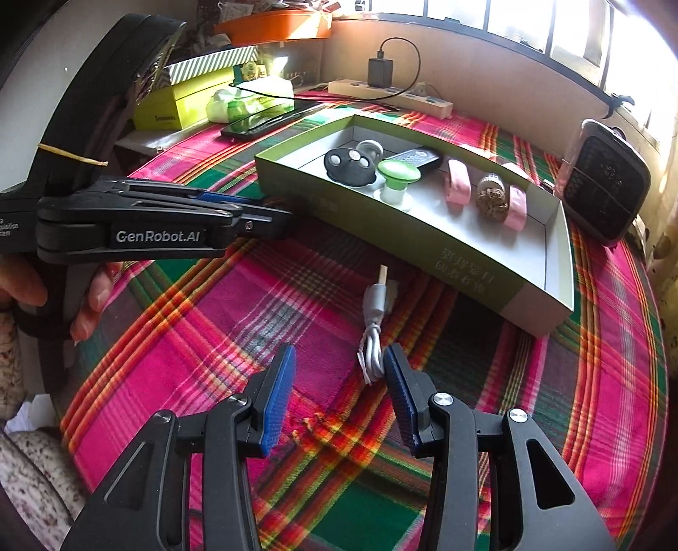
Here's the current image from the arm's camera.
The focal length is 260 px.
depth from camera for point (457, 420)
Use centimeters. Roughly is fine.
6
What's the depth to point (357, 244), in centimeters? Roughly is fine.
17
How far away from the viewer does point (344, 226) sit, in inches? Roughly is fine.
7
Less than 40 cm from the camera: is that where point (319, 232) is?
Yep.
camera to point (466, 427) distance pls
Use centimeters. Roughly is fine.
6
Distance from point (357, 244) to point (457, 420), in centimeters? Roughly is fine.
13
